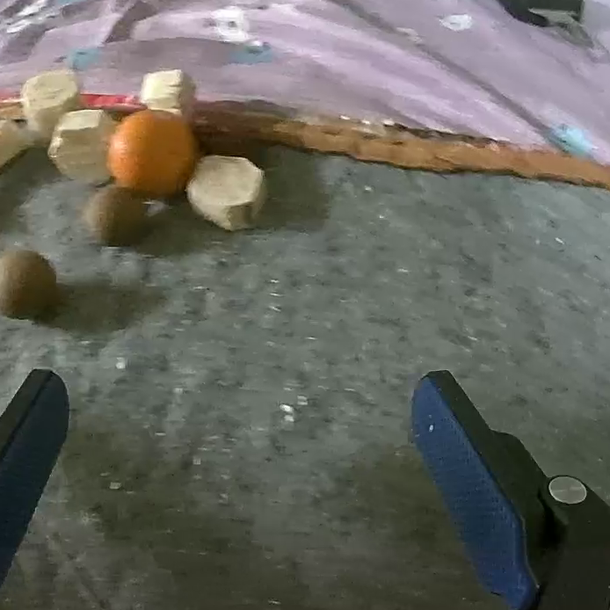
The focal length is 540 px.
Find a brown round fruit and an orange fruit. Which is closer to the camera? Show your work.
Brown round fruit: pixel (22, 289), depth ~ 16.7 cm
Orange fruit: pixel (154, 150), depth ~ 19.1 cm
Depths: 16.7 < 19.1
Closer: brown round fruit
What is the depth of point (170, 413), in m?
0.153
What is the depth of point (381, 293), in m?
0.169
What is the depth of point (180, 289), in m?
0.180
